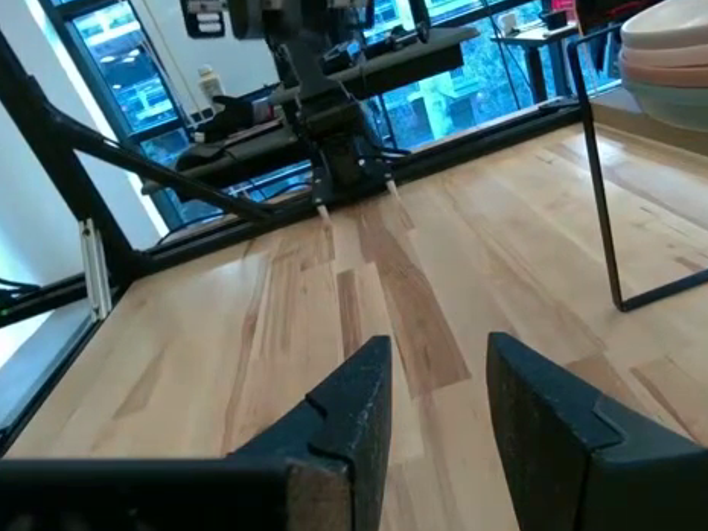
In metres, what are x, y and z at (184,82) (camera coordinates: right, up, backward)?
(-1.068, 1.164, -3.236)

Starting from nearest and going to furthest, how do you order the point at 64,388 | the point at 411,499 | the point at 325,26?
the point at 411,499 → the point at 325,26 → the point at 64,388

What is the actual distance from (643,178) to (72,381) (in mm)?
637

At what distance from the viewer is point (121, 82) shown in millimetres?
3470

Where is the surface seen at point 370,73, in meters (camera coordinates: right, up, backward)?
(0.036, 0.391, -1.007)

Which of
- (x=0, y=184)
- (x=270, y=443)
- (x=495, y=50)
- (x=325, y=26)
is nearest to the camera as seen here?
(x=270, y=443)

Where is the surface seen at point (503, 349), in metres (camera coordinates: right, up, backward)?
(0.029, -0.016, -0.092)

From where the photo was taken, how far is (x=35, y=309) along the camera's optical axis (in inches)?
31.07

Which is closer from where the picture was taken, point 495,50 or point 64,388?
point 64,388

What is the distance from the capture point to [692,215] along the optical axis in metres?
0.400

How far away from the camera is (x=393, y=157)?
767 millimetres

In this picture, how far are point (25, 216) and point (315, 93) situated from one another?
8.919 feet

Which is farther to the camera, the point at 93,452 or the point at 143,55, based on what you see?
the point at 143,55

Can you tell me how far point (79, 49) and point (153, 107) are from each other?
0.526 m

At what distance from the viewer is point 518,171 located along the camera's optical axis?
0.627 meters

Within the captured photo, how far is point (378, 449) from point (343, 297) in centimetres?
41.7

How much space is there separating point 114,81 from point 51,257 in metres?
1.332

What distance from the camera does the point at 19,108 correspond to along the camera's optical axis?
2.164 feet

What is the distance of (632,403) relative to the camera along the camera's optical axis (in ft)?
0.864

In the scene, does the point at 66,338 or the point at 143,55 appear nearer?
the point at 66,338

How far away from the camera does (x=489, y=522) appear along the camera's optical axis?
23.6cm

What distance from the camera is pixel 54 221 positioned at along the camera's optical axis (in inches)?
114.87

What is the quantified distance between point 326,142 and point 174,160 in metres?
0.542
